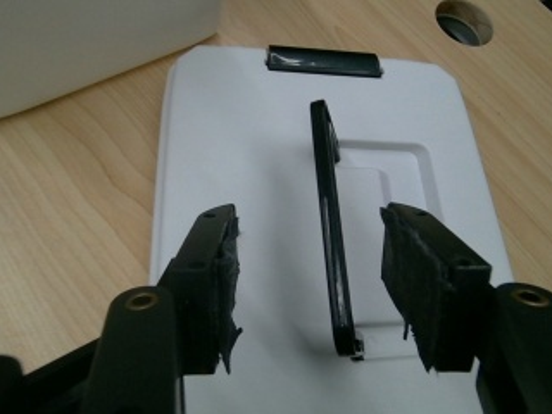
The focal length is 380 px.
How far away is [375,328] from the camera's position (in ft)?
0.56

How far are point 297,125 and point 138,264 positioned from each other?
0.359ft

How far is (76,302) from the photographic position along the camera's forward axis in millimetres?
178

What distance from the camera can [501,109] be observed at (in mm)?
265

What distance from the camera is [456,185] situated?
0.20m

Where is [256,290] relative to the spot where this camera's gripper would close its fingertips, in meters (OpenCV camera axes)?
(-0.018, 0.030, 0.053)

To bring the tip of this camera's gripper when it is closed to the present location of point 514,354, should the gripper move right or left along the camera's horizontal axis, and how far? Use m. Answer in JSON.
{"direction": "right", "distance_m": 0.029}

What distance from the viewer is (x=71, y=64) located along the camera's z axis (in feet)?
0.65

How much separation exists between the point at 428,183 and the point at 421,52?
12.6 centimetres

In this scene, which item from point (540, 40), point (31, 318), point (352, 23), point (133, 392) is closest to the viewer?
point (133, 392)

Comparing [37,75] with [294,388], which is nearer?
[294,388]

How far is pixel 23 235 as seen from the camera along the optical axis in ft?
0.61

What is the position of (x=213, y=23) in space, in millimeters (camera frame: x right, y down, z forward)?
(-39, -115, 234)

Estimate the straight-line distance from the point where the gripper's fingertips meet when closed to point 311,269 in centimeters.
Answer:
6.5

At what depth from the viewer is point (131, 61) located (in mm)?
221

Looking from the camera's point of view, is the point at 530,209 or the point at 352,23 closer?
the point at 530,209

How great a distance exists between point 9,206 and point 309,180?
0.500 ft

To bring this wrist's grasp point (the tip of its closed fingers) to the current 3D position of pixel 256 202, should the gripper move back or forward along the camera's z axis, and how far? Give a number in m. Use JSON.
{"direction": "forward", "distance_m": 0.068}

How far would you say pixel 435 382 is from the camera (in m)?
0.16

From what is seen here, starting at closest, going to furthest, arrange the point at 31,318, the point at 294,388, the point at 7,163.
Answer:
the point at 294,388
the point at 31,318
the point at 7,163

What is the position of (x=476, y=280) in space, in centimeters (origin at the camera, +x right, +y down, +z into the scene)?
(3.9, 1.4, 7.2)

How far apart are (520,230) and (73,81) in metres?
0.28

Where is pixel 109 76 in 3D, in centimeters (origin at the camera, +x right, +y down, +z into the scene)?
(-9.8, -7.7, 22.1)

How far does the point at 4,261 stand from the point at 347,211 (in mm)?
168

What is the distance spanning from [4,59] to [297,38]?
0.17 metres

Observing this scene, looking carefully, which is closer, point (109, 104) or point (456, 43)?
point (109, 104)

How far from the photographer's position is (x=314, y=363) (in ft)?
0.52
